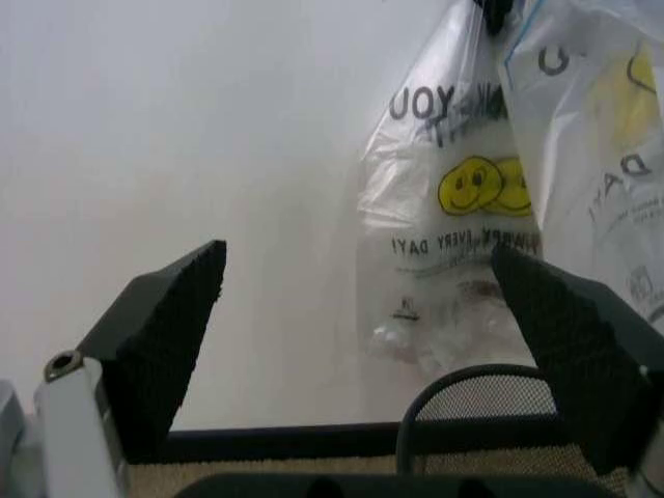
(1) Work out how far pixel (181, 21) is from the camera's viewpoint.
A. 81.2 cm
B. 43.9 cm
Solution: B. 43.9 cm
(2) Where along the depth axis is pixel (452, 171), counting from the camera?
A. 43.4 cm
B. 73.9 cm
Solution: A. 43.4 cm
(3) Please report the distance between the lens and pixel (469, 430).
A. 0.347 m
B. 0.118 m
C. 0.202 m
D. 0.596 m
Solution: D. 0.596 m
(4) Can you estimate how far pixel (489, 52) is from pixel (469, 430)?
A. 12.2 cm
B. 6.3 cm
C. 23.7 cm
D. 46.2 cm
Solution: D. 46.2 cm
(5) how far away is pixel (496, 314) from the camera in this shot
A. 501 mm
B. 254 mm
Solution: A. 501 mm
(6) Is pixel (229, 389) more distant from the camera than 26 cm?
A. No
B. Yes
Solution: B. Yes
